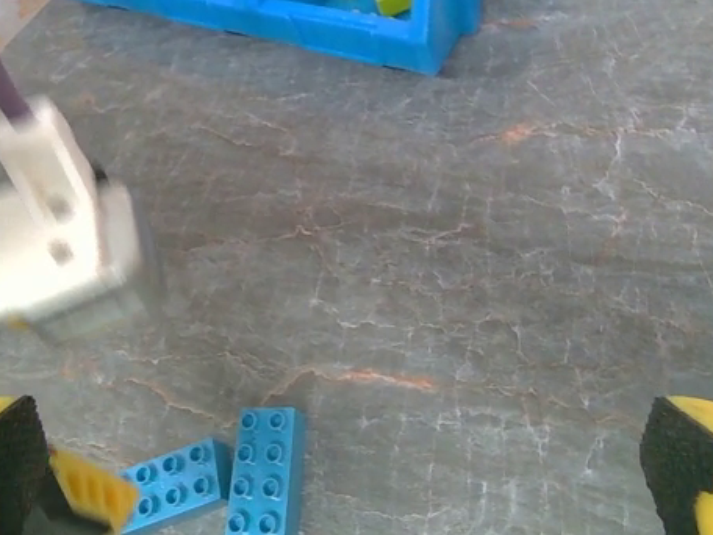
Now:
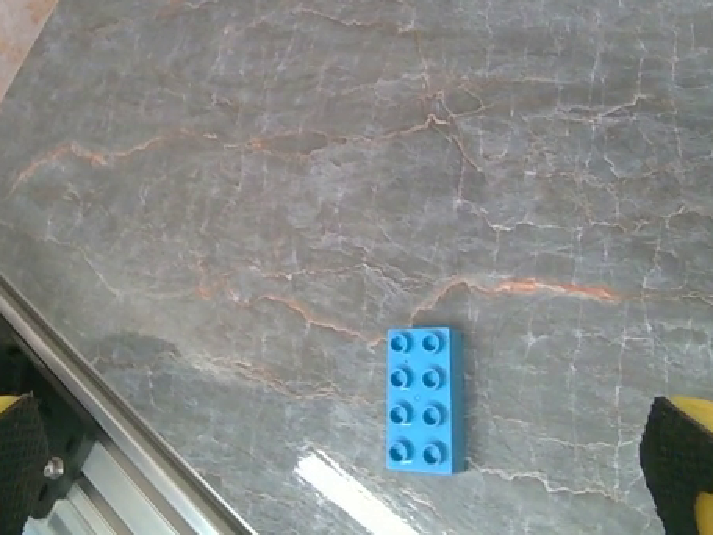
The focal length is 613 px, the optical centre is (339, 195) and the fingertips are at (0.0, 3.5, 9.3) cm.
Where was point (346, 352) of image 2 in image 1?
[200, 434]
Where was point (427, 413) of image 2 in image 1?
[267, 485]
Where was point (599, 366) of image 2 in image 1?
[417, 446]
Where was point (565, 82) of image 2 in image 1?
[408, 209]
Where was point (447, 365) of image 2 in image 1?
[290, 441]
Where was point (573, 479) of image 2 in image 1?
out of view
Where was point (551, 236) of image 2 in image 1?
[387, 334]
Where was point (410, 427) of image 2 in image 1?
[250, 499]
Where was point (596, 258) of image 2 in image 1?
[421, 354]
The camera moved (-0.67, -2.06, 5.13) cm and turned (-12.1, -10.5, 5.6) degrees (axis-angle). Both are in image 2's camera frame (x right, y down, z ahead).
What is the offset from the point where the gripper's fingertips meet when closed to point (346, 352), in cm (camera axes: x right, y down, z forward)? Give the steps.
Same point in image 1: (200, 434)
Lens distortion: small
Corrected for the turn = (200, 434) rotated by (12.1, 10.5, -5.6) degrees = (335, 297)
Shift in y = 297 - 352 = -55 px
Pixels from centre = 297 - 195 = 102 px
Depth = (focal length × move down - pixels from centre × move ahead) / shift = (613 × (-2.06) - 102 × 5.13) / (-55) = (-1262.78 - 523.26) / (-55) = -1786.04 / (-55) = 32.5 cm
Right of the camera = (x - centre x) × depth / focal length = (346 - 339) × 32.5 / 613 = 0.4 cm
Down from the camera = (y - centre y) × depth / focal length = (352 - 195) × 32.5 / 613 = 8.3 cm
From the fingertips = (right, down, depth) - fingertips = (0.4, 8.3, 32.5) - (0.0, 3.5, 9.3) = (0.4, 4.8, 23.2) cm
If I closed now, would that point be between the fingertips? no
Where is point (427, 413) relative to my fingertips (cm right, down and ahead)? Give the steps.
Same point in image 1: (267, 485)
Lens distortion: small
Corrected for the turn = (267, 485) rotated by (12.1, 10.5, -5.6) degrees = (402, 339)
Shift in y = 339 - 413 = -74 px
Pixels from centre = 339 - 195 = 144 px
Depth = (focal length × move down - pixels from centre × move ahead) / shift = (613 × (-2.06) - 144 × 5.13) / (-74) = (-1262.78 - 738.72) / (-74) = -2001.5 / (-74) = 27.0 cm
Right of the camera = (x - centre x) × depth / focal length = (427 - 339) × 27.0 / 613 = 3.9 cm
Down from the camera = (y - centre y) × depth / focal length = (413 - 195) × 27.0 / 613 = 9.6 cm
From the fingertips = (right, down, depth) - fingertips = (3.9, 9.6, 27.0) - (0.0, 3.5, 9.3) = (3.9, 6.1, 17.7) cm
If I closed now, would that point be between the fingertips? no
